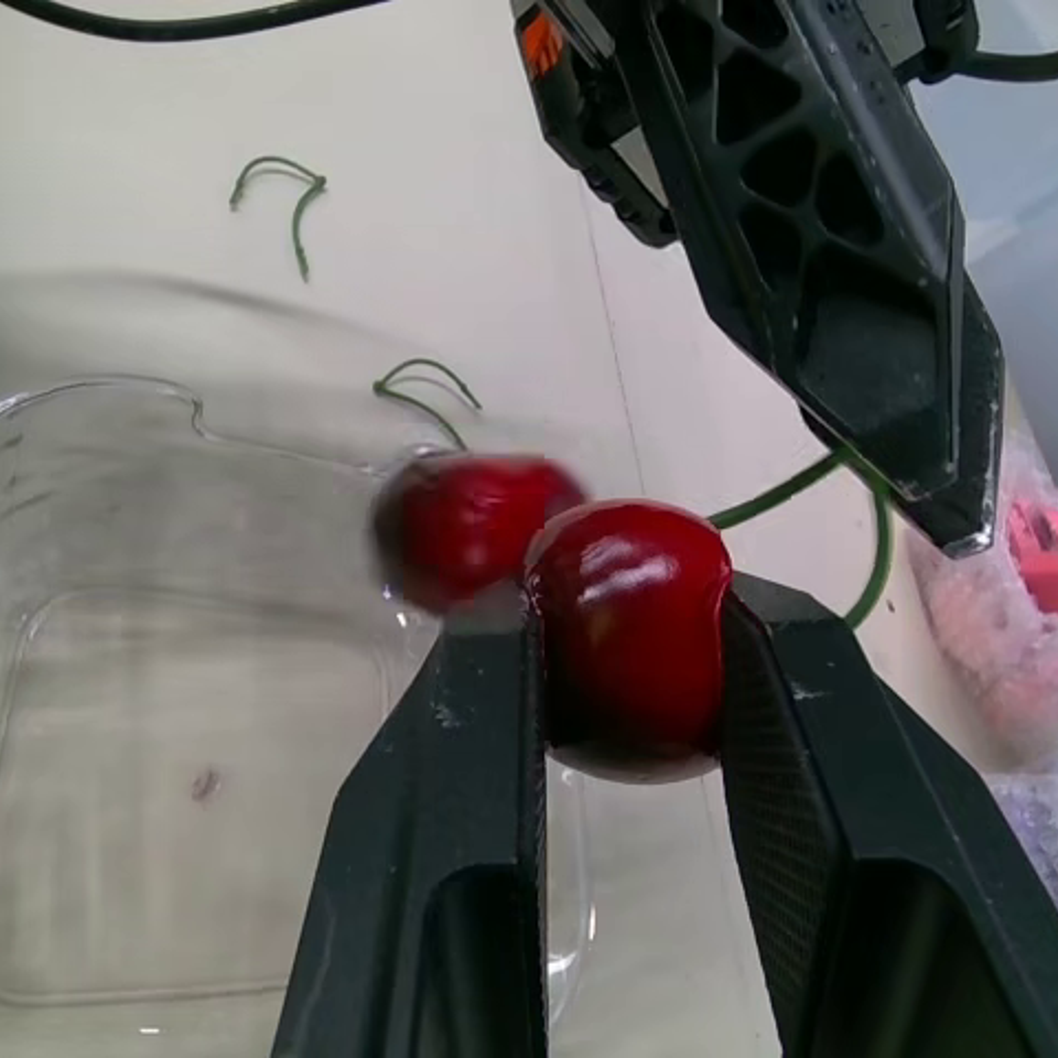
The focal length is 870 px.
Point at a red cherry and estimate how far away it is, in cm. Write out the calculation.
Pixel: (624, 578)
Opposite edges: (612, 776), (634, 501)
Size in the image = √((634 - 612)² + (776 - 501)²) = 276 px
Actual size ≈ 3.0 cm
Distance from the camera = focal length · actual size / size in the image = 870 · 3.0 / 276 = 9.5 cm
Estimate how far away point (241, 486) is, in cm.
27.8
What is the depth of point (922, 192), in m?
0.09
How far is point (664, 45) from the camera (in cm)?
9.5
